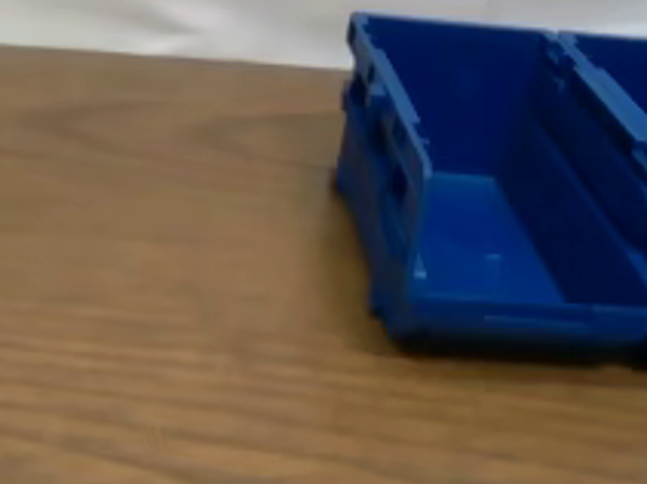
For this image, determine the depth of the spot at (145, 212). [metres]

It's roughly 0.460 metres from the lens.

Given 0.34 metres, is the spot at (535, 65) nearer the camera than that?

no

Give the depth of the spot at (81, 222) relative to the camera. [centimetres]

Close to 44.3 centimetres.

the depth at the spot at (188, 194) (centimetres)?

Somewhere near 48.0 centimetres.

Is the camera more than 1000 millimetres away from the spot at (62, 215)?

no

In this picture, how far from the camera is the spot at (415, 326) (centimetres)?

Estimated at 38.5 centimetres.

